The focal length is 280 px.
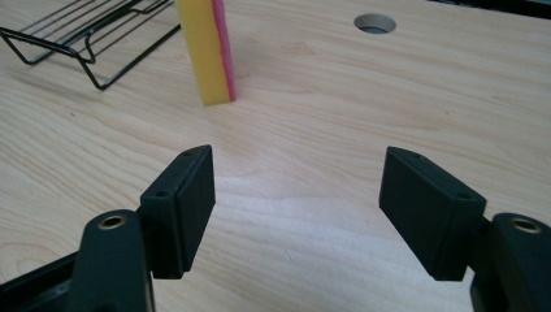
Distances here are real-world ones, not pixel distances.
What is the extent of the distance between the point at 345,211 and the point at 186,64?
0.224m

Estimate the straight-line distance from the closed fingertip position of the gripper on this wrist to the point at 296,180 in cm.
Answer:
9.7

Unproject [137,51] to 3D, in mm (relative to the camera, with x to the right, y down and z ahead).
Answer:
(-157, -119, 319)

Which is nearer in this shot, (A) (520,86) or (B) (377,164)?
(B) (377,164)

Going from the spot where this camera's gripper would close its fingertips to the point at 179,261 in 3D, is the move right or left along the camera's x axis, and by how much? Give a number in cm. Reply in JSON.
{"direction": "left", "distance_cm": 3.3}

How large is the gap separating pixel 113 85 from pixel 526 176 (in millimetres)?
366

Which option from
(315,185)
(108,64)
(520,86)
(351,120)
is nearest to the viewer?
(315,185)

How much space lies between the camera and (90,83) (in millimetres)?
287

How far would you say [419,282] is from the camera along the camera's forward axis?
0.164 meters

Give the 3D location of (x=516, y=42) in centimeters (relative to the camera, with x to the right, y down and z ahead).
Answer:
(26.5, -12.5, 30.8)

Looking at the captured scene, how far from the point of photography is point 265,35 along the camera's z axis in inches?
13.01

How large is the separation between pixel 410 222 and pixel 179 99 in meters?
0.236

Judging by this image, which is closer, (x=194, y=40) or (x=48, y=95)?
(x=194, y=40)

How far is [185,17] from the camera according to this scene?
19.3cm

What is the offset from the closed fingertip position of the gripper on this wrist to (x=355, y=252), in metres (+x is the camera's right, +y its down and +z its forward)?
(0.041, 0.054, 0.063)

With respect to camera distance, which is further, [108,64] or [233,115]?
[108,64]

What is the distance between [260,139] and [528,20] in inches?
14.19

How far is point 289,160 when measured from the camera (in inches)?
8.65

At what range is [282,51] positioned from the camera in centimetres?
30.9

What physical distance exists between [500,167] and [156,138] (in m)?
0.272

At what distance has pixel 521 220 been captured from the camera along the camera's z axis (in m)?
0.065

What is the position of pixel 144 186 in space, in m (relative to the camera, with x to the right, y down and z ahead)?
(-0.097, 0.023, 0.209)

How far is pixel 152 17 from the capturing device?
367mm

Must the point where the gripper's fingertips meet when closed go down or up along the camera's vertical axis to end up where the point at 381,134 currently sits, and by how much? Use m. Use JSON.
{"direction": "up", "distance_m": 0.024}

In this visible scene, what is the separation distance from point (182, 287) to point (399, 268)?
13.0cm

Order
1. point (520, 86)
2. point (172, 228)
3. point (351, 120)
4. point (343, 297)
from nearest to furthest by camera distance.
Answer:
1. point (172, 228)
2. point (343, 297)
3. point (351, 120)
4. point (520, 86)

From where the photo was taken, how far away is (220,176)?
21.3 centimetres
